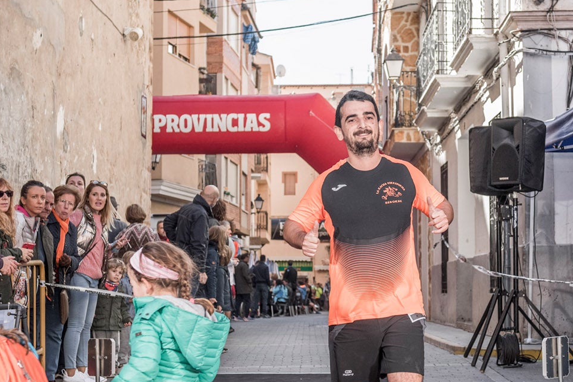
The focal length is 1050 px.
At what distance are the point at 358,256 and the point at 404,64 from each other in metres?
23.2

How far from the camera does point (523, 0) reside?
14038 mm

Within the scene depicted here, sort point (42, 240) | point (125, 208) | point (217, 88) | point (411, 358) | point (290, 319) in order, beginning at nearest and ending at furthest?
point (411, 358), point (42, 240), point (125, 208), point (290, 319), point (217, 88)

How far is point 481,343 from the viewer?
12.3 m

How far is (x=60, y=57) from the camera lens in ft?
48.9

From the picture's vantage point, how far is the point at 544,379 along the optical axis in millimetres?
10387

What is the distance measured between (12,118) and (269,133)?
37.8 ft

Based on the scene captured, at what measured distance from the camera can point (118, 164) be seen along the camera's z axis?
18989mm

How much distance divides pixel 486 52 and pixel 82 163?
6438 mm

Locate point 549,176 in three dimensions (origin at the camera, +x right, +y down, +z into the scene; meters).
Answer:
(3.48, -0.19, 13.68)

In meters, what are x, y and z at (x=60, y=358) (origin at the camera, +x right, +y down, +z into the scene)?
(-2.14, 1.59, 10.13)

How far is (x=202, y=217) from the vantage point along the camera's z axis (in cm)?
1365

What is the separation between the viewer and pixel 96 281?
1012cm

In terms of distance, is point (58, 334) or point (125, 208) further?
point (125, 208)

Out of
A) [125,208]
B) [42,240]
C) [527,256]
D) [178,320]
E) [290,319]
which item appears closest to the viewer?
[178,320]

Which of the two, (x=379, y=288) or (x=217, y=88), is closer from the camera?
(x=379, y=288)

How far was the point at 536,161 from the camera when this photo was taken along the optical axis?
11140 millimetres

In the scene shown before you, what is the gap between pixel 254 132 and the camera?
24.2 m

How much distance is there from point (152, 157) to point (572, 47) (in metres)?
16.2

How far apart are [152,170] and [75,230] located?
17812 millimetres

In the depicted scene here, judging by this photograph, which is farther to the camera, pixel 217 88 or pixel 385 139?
pixel 217 88

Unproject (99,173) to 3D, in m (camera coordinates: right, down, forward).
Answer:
(-3.03, -0.27, 17.45)

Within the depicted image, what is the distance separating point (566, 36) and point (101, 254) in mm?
7126
